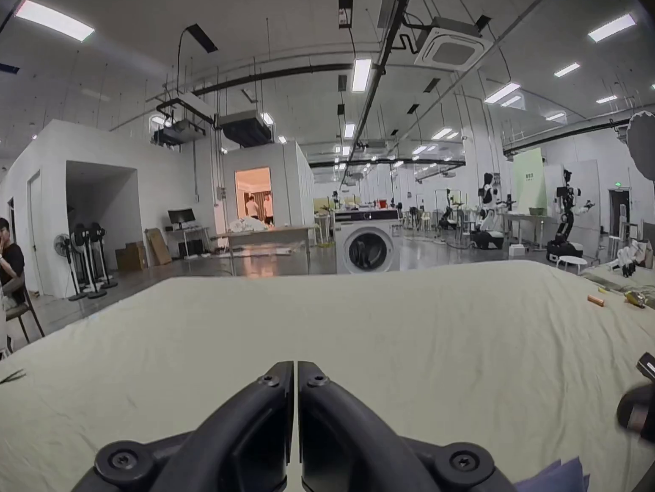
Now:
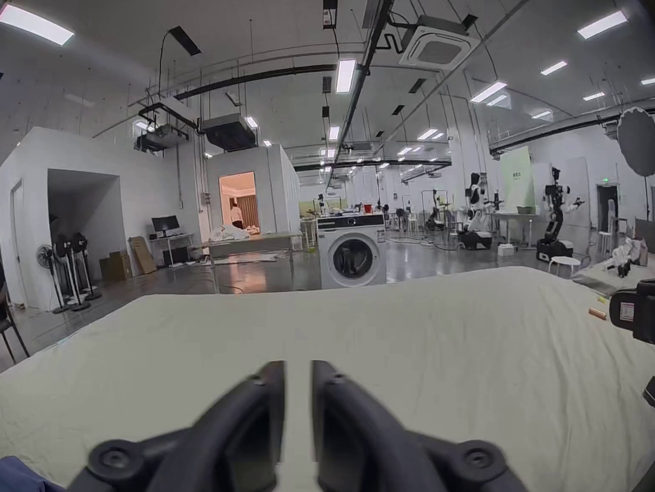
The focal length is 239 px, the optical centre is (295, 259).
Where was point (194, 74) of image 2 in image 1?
[211, 71]
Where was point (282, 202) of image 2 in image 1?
[297, 197]
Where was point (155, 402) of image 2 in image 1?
[198, 359]
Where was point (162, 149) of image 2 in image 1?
[179, 144]
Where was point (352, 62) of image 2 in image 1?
[368, 61]
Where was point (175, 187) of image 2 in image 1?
[191, 181]
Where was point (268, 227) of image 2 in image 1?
[284, 221]
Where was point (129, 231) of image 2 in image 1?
[146, 223]
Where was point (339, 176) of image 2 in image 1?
[353, 173]
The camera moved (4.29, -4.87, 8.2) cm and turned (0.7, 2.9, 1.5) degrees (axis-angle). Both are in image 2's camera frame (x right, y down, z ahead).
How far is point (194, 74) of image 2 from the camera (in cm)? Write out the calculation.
Match in image 1: (211, 71)
Lens distortion: too large to triangulate
Estimated depth ~ 463.9 cm
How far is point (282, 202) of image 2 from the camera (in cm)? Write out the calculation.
Match in image 1: (297, 197)
Lens distortion: small
Without the rotation = (297, 197) rotated by (-0.7, -2.9, -1.5) degrees = (283, 200)
Disparity in y = 200 - 202 = -2 px, too small to triangulate
Estimated depth ~ 666.9 cm
